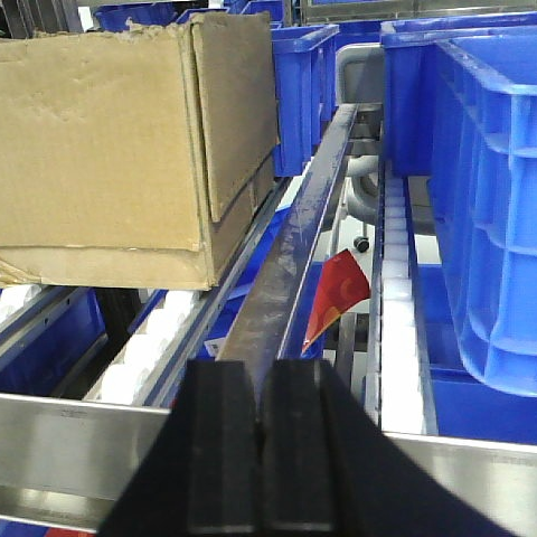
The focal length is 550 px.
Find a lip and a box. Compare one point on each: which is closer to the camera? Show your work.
Lip: at (11, 431), depth ~ 30.2 cm
Box: at (56, 157), depth ~ 39.6 cm
Depths: 30.2 < 39.6
Answer: lip
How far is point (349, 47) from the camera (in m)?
1.118
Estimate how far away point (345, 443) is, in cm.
8.4
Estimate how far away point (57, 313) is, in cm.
46.8
